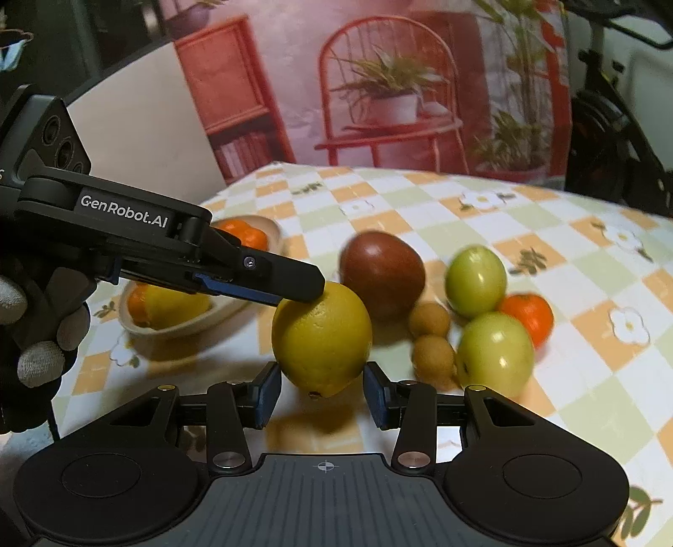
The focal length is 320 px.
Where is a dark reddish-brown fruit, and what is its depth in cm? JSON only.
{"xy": [379, 266], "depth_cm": 18.9}
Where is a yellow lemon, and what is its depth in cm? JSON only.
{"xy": [321, 341], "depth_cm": 13.4}
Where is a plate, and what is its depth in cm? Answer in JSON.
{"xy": [223, 306], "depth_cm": 23.6}
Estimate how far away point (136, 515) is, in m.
0.034
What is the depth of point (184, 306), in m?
0.236
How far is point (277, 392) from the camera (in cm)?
12.9
